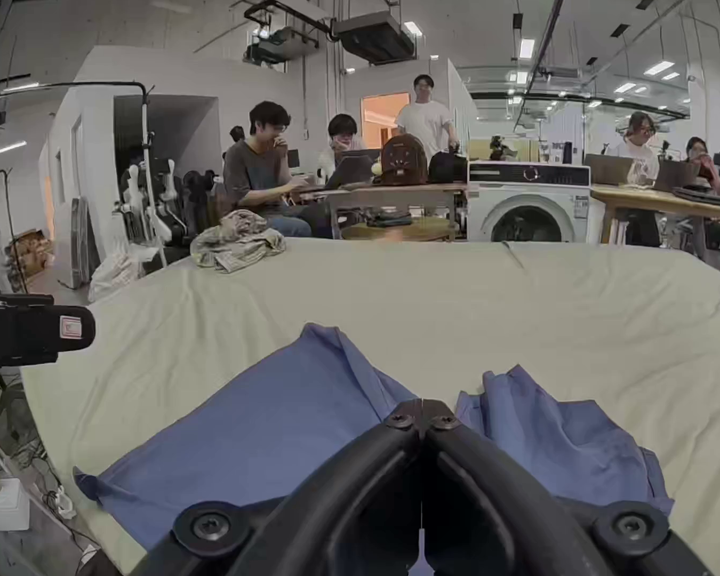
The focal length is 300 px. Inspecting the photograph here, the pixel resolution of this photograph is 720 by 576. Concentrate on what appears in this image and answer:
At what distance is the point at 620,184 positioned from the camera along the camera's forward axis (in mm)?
1232

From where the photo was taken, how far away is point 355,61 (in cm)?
541.7

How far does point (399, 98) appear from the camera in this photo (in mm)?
5482

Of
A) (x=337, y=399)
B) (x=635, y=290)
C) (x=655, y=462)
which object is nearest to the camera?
(x=655, y=462)

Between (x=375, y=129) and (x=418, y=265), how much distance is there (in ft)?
20.026

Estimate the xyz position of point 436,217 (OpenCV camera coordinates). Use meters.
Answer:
(0.548, -0.511, 2.111)

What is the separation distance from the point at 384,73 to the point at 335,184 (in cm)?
544.6

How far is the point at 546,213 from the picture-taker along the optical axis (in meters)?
1.190

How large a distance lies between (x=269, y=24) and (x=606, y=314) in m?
6.298

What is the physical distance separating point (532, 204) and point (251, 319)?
1234mm

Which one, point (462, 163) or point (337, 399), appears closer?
point (337, 399)

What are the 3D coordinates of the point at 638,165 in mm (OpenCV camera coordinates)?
(1962, -885, 1404)

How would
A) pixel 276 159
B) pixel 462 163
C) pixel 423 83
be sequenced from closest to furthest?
pixel 462 163, pixel 276 159, pixel 423 83

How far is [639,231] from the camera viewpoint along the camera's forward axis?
1368mm

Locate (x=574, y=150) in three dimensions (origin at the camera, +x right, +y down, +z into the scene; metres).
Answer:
(5.132, -3.411, 5.609)

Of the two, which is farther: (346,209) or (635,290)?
(346,209)

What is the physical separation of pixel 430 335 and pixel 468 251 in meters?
0.510

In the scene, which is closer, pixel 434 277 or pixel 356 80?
pixel 434 277

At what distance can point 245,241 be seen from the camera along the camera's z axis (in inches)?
41.14

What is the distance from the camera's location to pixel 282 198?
1.717 meters

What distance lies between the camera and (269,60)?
4.959 m

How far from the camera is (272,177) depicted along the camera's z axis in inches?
71.49

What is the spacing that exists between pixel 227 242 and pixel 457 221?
1157 millimetres
